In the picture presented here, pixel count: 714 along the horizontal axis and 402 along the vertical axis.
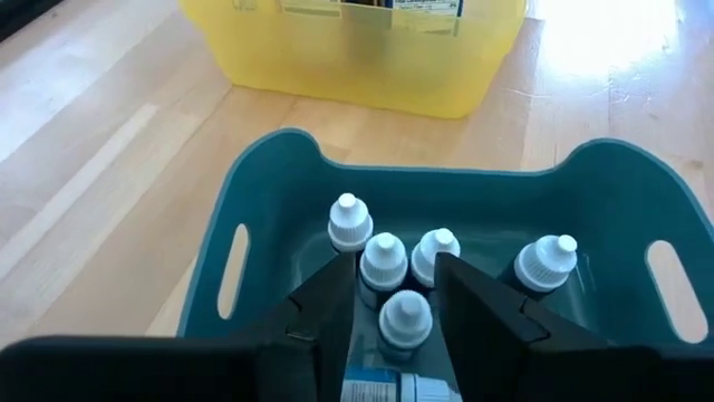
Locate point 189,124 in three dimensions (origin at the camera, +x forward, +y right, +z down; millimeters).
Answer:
(223, -106, -50)

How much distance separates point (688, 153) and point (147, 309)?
0.29 meters

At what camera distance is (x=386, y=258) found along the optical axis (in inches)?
4.86

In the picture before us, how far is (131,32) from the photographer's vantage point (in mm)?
277

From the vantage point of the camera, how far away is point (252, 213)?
0.13 meters

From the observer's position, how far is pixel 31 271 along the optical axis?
0.560ft

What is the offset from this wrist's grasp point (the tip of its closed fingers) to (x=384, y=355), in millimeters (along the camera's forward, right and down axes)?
(32, -1, 40)

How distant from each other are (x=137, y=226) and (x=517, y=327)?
0.612ft

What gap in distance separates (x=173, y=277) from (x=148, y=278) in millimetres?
12

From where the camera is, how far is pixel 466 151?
20.7cm

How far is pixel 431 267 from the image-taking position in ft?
0.41

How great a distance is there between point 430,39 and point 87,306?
0.20 meters

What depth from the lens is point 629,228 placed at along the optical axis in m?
0.13

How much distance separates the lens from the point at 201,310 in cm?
10.3

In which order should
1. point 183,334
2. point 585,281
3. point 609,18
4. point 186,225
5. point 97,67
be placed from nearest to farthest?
point 183,334
point 585,281
point 186,225
point 97,67
point 609,18

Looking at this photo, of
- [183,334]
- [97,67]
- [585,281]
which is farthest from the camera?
[97,67]

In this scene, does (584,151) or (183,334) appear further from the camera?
(584,151)

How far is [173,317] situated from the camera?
0.518 ft

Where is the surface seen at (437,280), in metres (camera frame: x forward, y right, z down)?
(0.103, 0.022, 0.022)

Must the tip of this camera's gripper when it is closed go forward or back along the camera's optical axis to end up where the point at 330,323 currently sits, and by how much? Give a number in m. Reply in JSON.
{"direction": "back", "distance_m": 0.041}

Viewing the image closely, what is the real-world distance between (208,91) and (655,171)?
0.797ft

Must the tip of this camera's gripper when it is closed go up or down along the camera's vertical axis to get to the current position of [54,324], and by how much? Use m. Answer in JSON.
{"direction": "down", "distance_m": 0.033}

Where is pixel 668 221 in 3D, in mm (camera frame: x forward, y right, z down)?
(121, 105, 6)

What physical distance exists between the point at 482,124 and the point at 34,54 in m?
0.32

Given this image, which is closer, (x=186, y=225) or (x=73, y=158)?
(x=186, y=225)

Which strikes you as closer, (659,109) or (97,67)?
(659,109)

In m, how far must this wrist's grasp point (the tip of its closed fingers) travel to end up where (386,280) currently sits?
0.02
